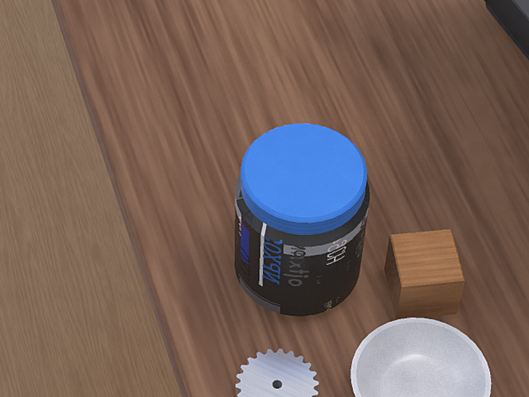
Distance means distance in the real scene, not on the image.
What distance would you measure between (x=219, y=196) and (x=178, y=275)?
0.064 metres

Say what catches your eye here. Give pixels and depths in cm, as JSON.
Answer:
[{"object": "block", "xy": [424, 274], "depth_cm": 80.0}]

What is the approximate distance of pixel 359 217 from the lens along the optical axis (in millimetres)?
773

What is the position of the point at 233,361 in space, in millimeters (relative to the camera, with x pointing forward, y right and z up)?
(805, -18, -92)

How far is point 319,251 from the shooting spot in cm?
76.7

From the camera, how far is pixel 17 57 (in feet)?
5.816

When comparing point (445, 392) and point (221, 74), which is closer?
point (445, 392)

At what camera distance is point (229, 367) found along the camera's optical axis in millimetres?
802

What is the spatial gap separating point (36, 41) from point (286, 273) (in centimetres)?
107.7

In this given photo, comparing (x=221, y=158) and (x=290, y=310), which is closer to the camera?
(x=290, y=310)

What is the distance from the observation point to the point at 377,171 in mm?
890

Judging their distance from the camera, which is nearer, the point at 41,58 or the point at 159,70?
the point at 159,70

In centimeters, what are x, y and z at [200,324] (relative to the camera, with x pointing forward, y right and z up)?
(81.9, -3.7, -7.3)

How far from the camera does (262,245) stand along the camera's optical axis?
773 mm

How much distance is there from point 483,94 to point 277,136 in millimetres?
205

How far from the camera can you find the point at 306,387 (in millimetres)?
779

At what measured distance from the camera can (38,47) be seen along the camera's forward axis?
1.784 meters

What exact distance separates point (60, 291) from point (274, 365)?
2.657ft
